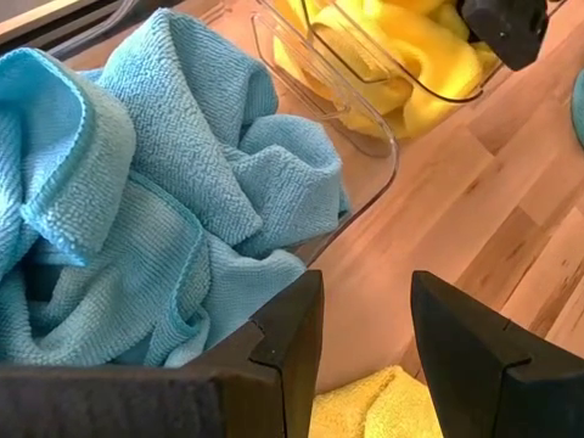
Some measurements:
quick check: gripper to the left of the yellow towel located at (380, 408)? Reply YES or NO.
YES
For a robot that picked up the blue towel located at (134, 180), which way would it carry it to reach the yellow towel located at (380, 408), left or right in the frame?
right
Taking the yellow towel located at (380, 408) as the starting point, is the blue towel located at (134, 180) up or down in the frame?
up
